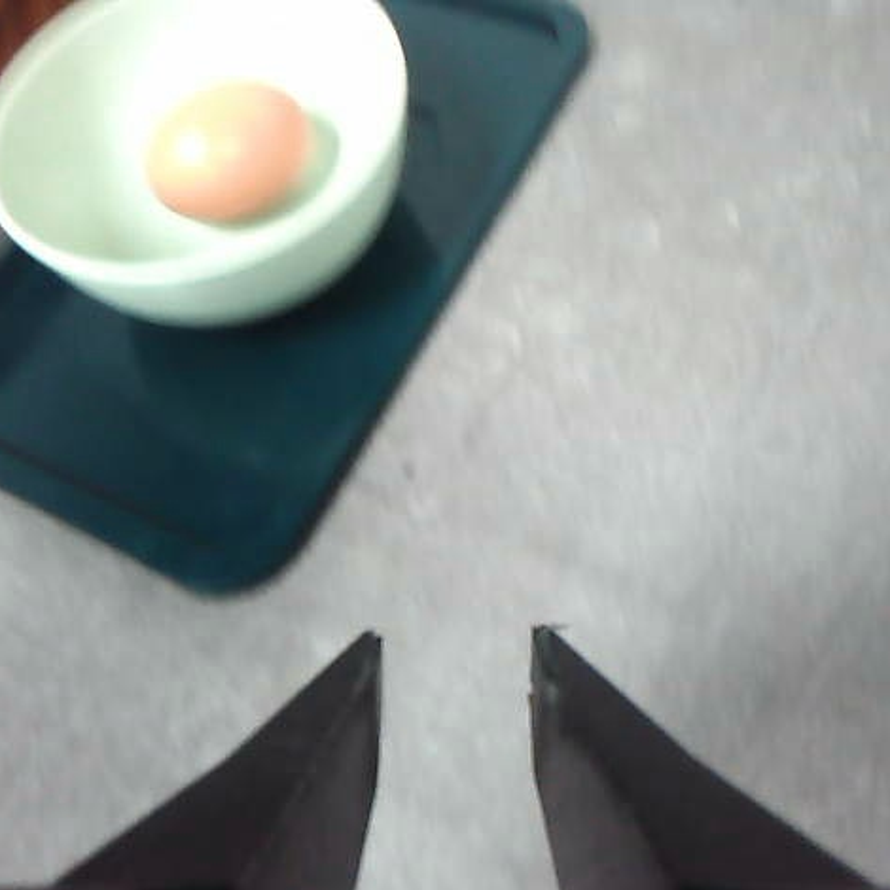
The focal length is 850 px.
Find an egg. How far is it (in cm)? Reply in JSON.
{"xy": [230, 152], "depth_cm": 28.3}
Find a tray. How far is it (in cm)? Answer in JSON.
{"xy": [199, 449], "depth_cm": 27.8}
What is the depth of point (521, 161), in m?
0.316
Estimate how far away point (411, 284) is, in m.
0.297
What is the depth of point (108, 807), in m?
0.236
